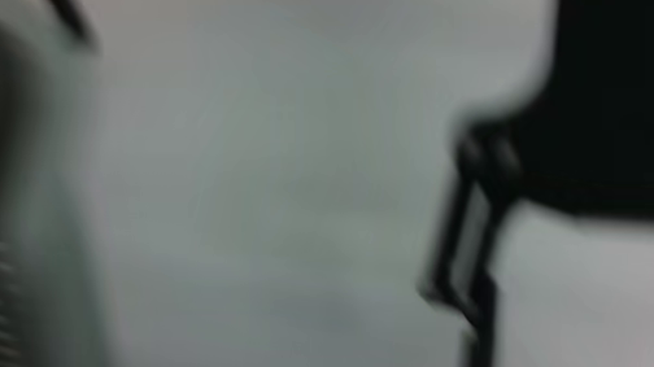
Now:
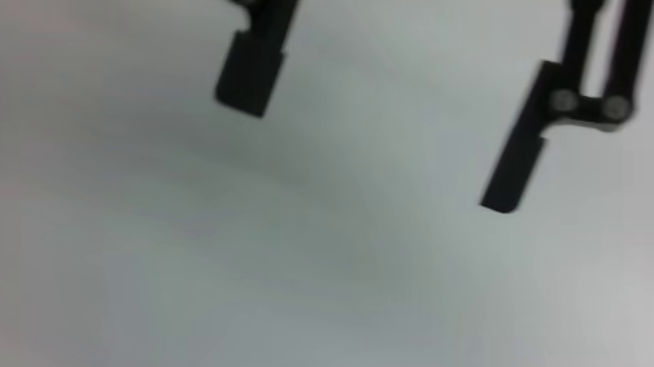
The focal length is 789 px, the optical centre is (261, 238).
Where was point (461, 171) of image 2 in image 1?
[580, 355]
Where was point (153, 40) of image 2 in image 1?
[261, 308]
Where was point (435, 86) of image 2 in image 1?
[525, 278]
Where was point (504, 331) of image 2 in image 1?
out of view
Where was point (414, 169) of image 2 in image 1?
[535, 364]
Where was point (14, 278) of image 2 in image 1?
out of view
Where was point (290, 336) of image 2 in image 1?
out of view
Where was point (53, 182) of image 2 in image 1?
out of view
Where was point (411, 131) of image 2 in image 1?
[519, 328]
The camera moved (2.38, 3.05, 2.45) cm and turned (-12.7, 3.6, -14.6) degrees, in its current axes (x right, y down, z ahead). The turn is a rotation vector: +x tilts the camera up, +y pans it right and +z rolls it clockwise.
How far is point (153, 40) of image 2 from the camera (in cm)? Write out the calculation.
Match in image 1: (261, 308)
Lens distortion: small
With the camera's turn undone = (261, 308) rotated by (12.7, -3.6, 14.6) degrees = (216, 125)
Parallax in y = 125 − 40 = 85 px
Pixels from centre = 125 − 238 = -113 px
Depth = (focal length × move down − pixels from centre × move ahead) ÷ parallax = (789 × 3.05 − (-113) × 2.45) ÷ 85 = (2406.45 − (-276.85)) ÷ 85 = 2683.3 ÷ 85 = 31.6 cm
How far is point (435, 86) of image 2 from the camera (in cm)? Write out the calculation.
Match in image 1: (525, 278)
Lens distortion: small
With the camera's turn undone = (525, 278) rotated by (12.7, -3.6, 14.6) degrees = (476, 163)
Parallax in y = 163 − 86 = 77 px
Pixels from centre = 163 − 238 = -75 px
Depth = (focal length × move down − pixels from centre × move ahead) ÷ parallax = (789 × 3.05 − (-75) × 2.45) ÷ 77 = (2406.45 − (-183.75)) ÷ 77 = 2590.2 ÷ 77 = 33.6 cm
